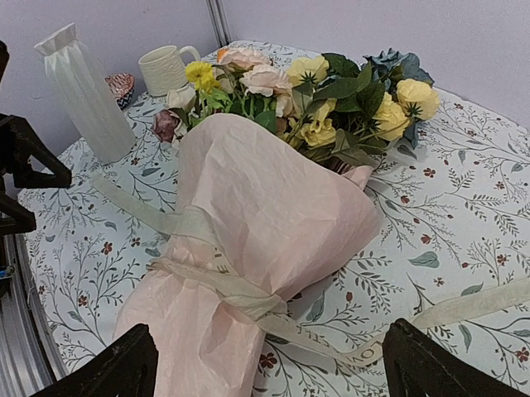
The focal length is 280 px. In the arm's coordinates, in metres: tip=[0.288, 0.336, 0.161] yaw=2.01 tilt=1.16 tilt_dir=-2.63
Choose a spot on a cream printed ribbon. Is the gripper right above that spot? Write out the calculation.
Cream printed ribbon: at (262, 306)
Spot straight below the gripper: (298, 372)
Error right in the picture ~ -0.016 m
Error up in the picture ~ 0.036 m
Picture right, in the arm's axes = (cos(yaw), sin(yaw)) = (cos(2.01), sin(2.01)) = (-0.425, 0.905)
Picture up, in the arm's axes = (-sin(yaw), cos(yaw)) = (-0.905, -0.425)
Move = error right * picture right + error up * picture up = -0.016 * (-0.425, 0.905) + 0.036 * (-0.905, -0.425) = (-0.026, -0.030) m
Target = tip + move = (0.288, 0.336) + (-0.026, -0.030) = (0.262, 0.306) m
Length of the move = sqrt((-0.026)**2 + (-0.030)**2) = 0.040 m
Lined up (within 0.02 m)? 0.040 >= 0.02, so no
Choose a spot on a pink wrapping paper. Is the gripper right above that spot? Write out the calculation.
Pink wrapping paper: at (291, 219)
Spot straight below the gripper: (298, 372)
Error right in the picture ~ 0.006 m (as if seen from straight overhead; perspective puts the point's pixel left of the landing spot)
Error up in the picture ~ 0.116 m
Picture right, in the arm's axes = (cos(yaw), sin(yaw)) = (cos(2.01), sin(2.01)) = (-0.425, 0.905)
Picture up, in the arm's axes = (-sin(yaw), cos(yaw)) = (-0.905, -0.425)
Move = error right * picture right + error up * picture up = 0.006 * (-0.425, 0.905) + 0.116 * (-0.905, -0.425) = (-0.108, -0.044) m
Target = tip + move = (0.288, 0.336) + (-0.108, -0.044) = (0.180, 0.292) m
Length of the move = sqrt((-0.108)**2 + (-0.044)**2) = 0.117 m
Lined up (within 0.02 m)? 0.117 >= 0.02, so no
